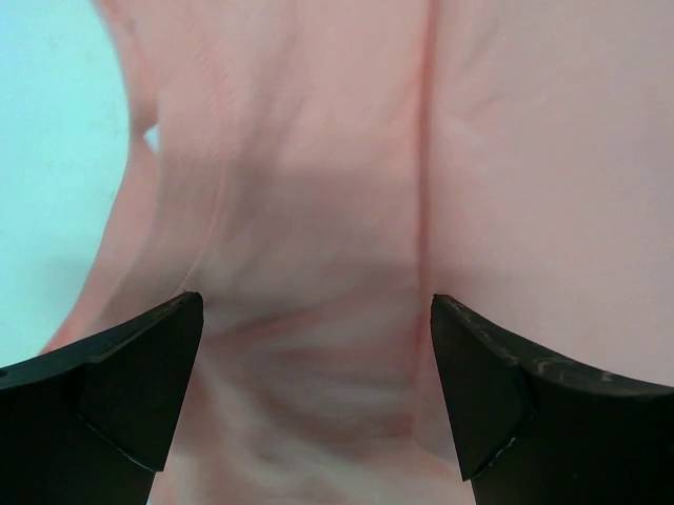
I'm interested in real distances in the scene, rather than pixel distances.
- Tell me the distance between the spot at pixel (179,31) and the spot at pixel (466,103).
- roughly 106 mm
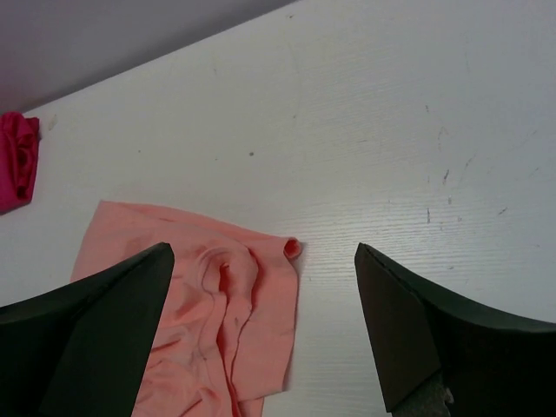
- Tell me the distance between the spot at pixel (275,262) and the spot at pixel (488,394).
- roughly 322 mm
